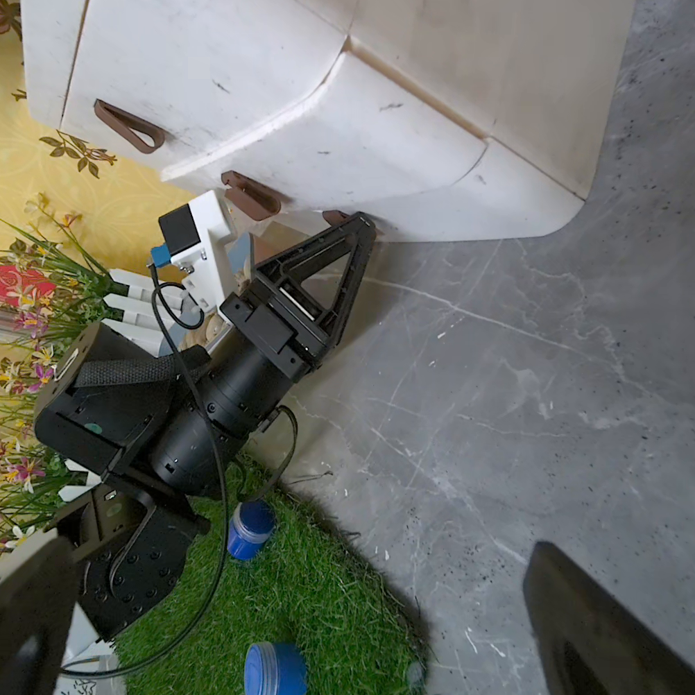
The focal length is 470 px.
What's the remaining forward stroke to the white drawer chest at pixel column 331, row 23 (meters)? Number only.

0.111

how much left or right till im lined up with the white drawer chest at pixel column 331, row 23
In meters, please.

right 0.012

